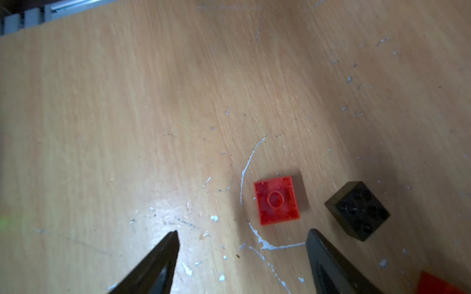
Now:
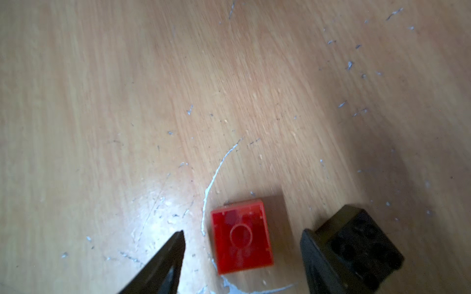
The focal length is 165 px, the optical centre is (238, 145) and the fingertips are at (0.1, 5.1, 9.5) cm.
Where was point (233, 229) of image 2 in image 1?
[270, 195]
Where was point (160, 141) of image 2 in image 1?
[205, 135]
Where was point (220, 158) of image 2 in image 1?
[252, 147]
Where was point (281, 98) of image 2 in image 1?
[298, 103]
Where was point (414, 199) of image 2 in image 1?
[398, 178]
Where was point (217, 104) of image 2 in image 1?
[249, 107]
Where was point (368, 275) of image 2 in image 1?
[364, 224]
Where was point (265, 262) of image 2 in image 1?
[293, 216]
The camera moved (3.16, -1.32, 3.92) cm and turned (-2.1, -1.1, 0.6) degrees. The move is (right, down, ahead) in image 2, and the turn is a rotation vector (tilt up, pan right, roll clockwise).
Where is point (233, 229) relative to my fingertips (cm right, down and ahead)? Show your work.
Match in image 1: (270, 195)
Lens distortion: small
With the camera's turn undone = (270, 195) rotated by (2.1, 1.1, -0.6) degrees = (273, 188)
Disparity in y = 188 − 229 = -41 px
Pixels from centre = 188 − 145 = 43 px
Depth = (focal length × move down − pixels from centre × move ahead) ÷ disparity = (165 × (-1.32) − 43 × 3.92) ÷ (-41) = (-217.8 − 168.56) ÷ (-41) = -386.36 ÷ (-41) = 9.4 cm
Right of the camera ≈ -0.3 cm
Down from the camera ≈ 4.5 cm
Offset = (right, down, depth) − fingertips = (-0.3, 4.5, 9.4) − (0.1, 5.1, 9.5) = (-0.4, -0.6, -0.1) cm
Between the fingers? yes
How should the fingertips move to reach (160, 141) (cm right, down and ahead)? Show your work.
Match in image 1: (205, 135)
Lens distortion: small
With the camera's turn undone = (205, 135) rotated by (2.1, 1.1, -0.6) degrees = (208, 129)
Disparity in x = 208 − 160 = 48 px
Pixels from centre = 208 − 238 = -30 px
Depth = (focal length × move right − pixels from centre × move ahead) ÷ disparity = (165 × 3.16 − (-30) × 3.92) ÷ 48 = (521.4 − (-117.6)) ÷ 48 = 639 ÷ 48 = 13.3 cm
Right of the camera = (x − centre x) × depth ÷ focal length = (160 − 238) × 13.3 ÷ 165 = -6.3 cm
Down from the camera = (y − centre y) × depth ÷ focal length = (141 − 145) × 13.3 ÷ 165 = -0.3 cm
Offset = (right, down, depth) − fingertips = (-6.3, -0.3, 13.3) − (0.1, 5.1, 9.5) = (-6.4, -5.4, 3.8) cm
Between the fingers? no
